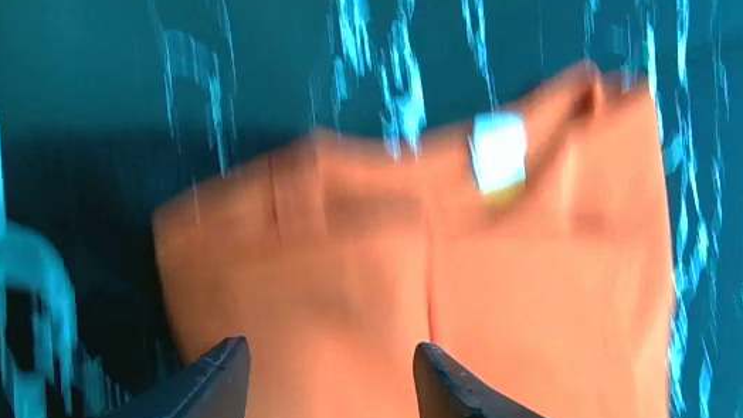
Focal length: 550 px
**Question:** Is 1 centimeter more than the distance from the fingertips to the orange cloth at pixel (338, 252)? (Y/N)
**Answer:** N

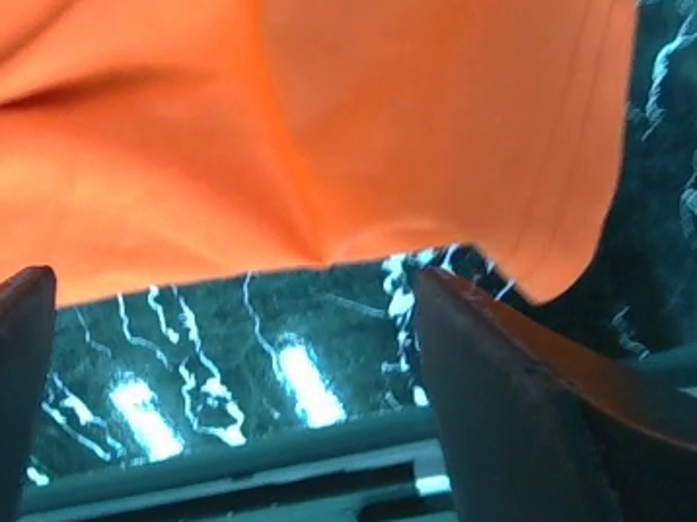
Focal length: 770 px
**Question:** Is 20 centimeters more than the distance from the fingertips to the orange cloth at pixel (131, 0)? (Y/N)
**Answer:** Y

